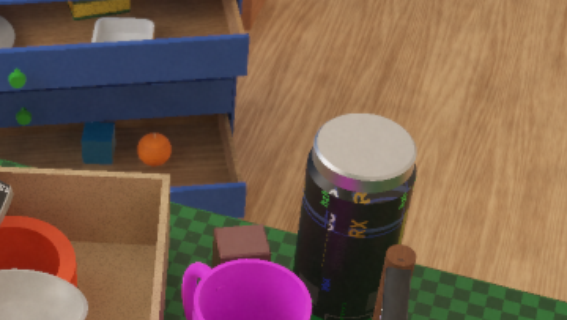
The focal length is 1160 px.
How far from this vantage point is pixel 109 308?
86.3 cm

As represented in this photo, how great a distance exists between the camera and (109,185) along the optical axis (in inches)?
34.29

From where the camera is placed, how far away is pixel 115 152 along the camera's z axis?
214.2 centimetres

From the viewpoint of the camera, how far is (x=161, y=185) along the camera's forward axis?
872 millimetres

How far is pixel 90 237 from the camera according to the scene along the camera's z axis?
90.8cm

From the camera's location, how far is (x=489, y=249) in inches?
85.20
